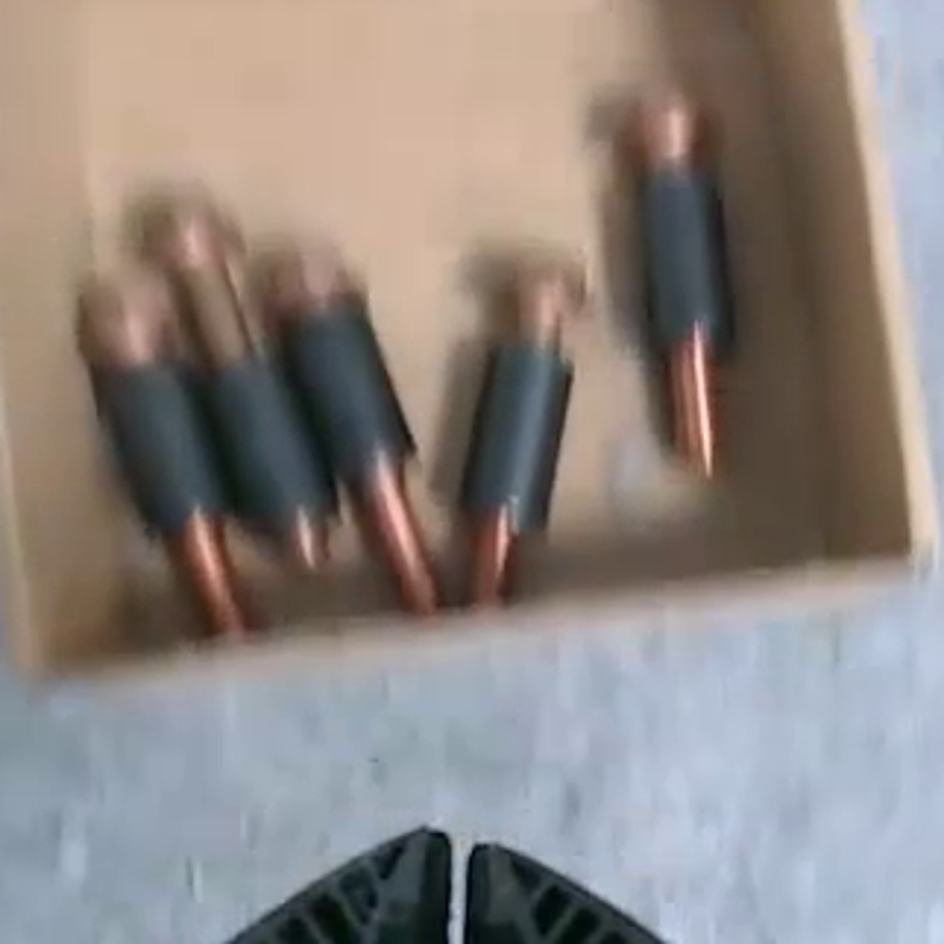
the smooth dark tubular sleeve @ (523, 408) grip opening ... 1.7 cm
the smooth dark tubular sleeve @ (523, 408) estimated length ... 3.1 cm
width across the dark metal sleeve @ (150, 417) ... 1.7 cm
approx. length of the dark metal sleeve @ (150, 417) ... 3.0 cm
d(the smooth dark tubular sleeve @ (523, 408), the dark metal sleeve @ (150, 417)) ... 6.9 cm
